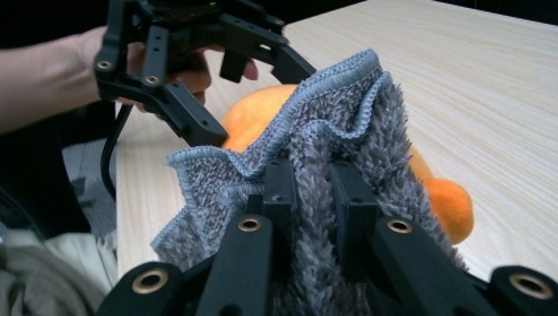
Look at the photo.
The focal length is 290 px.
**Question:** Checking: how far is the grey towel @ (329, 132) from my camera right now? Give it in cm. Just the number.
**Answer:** 8.9

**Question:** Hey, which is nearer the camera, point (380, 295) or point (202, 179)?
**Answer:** point (380, 295)

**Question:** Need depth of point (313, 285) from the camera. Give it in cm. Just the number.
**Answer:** 7.1

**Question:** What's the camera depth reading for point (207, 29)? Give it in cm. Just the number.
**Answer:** 19.3

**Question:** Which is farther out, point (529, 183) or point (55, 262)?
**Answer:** point (55, 262)

